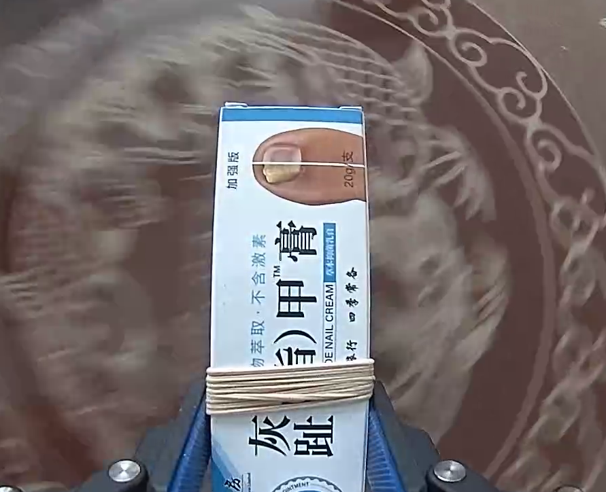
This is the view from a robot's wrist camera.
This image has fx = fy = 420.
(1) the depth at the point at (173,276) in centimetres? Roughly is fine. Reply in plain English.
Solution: About 16 centimeters from the camera.
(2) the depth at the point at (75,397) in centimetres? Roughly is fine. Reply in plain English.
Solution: About 14 centimeters from the camera.
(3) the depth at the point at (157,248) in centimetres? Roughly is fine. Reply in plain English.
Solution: About 16 centimeters from the camera.
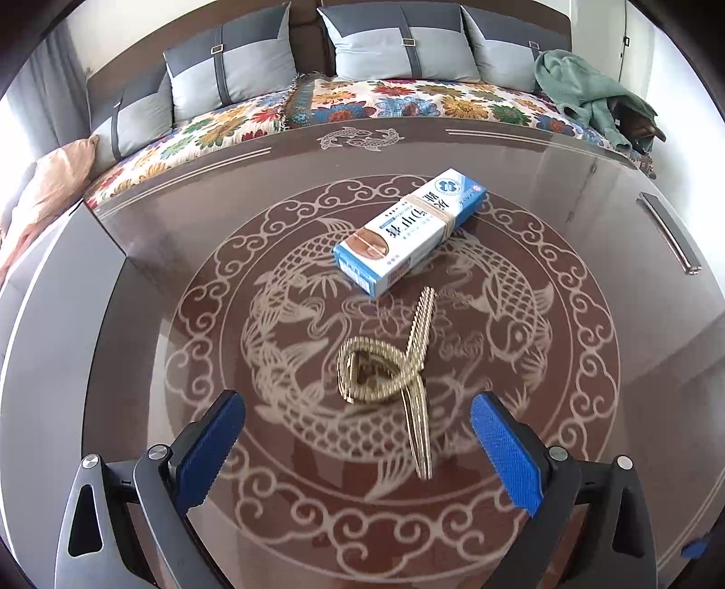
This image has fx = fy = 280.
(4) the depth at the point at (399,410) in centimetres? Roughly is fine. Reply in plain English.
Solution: About 15 centimeters from the camera.
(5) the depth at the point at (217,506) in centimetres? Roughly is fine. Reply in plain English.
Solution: About 13 centimeters from the camera.
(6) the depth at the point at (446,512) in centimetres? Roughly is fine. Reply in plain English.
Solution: About 12 centimeters from the camera.
